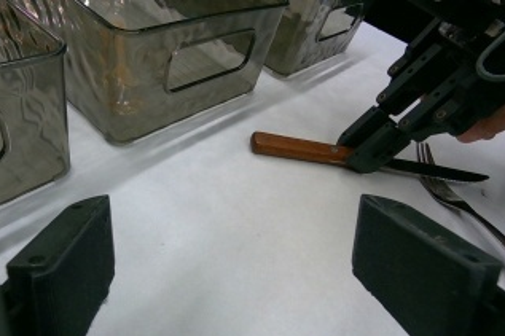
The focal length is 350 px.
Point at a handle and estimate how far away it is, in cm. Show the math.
Position in the image: (271, 145)
Opposite edges: (250, 141), (346, 157)
Apparent size = sqrt((346 - 250)^2 + (157 - 141)^2) = 97 px
Real size ≈ 7.5 cm
Depth = focal length * real size / apparent size = 350 * 7.5 / 97 = 27.1 cm
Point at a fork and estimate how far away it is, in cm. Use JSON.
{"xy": [430, 183], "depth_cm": 27.5}
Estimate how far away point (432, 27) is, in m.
0.232
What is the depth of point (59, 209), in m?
0.184
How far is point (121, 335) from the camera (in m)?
0.149
